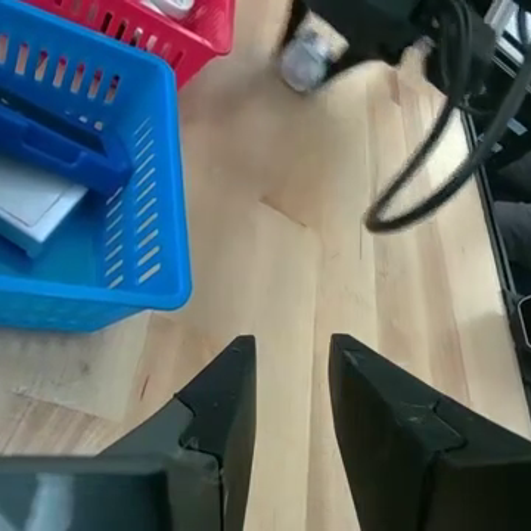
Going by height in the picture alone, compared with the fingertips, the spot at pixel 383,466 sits lower.
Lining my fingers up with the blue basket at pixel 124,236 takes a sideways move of 0.061 m to the left.
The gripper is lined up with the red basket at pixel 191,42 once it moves 0.040 m to the left and 0.080 m up.
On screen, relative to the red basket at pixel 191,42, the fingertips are lower.
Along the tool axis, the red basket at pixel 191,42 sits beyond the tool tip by 0.153 m.
